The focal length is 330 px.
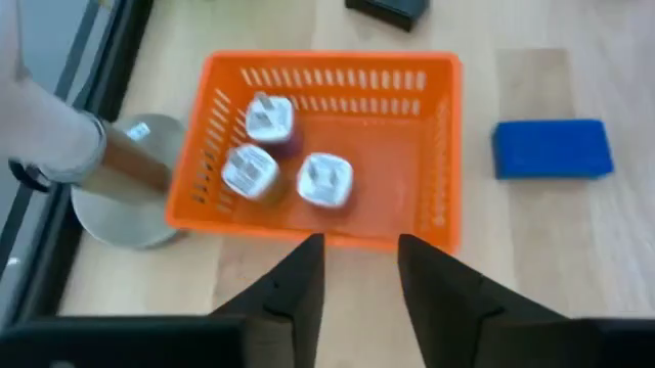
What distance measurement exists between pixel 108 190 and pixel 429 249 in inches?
7.21

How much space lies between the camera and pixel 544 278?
0.189 meters

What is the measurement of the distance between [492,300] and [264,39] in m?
0.270

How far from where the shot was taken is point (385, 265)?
204mm

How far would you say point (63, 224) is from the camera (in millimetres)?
231

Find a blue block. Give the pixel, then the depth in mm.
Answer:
(553,148), 196 mm

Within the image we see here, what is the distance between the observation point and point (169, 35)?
290 mm

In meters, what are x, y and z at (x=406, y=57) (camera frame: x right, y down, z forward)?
(0.042, -0.072, 0.183)

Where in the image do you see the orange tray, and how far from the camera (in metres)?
(442, 153), 0.179 metres

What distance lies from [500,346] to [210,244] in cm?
20.4

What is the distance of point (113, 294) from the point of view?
22.3cm

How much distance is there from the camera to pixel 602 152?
19.1cm

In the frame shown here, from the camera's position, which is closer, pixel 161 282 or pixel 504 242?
pixel 504 242

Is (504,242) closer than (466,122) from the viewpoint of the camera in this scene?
Yes

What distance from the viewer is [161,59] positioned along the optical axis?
28.3 centimetres

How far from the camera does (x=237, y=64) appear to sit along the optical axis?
206 millimetres

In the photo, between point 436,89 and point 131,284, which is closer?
point 436,89

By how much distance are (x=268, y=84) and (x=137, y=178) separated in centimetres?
9.9

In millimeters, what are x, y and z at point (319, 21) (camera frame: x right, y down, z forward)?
(-9, -136, 272)
